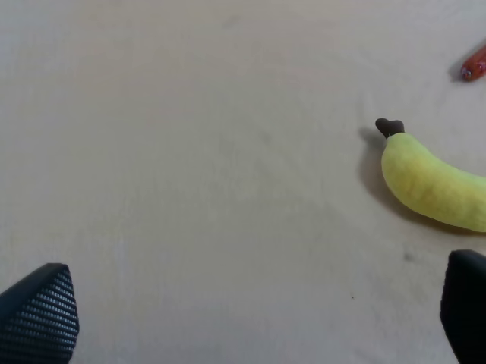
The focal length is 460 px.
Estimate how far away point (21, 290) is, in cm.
10.1
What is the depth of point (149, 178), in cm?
43.3
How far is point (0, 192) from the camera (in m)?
0.416
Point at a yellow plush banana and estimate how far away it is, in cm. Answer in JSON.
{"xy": [439, 191], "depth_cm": 39.0}
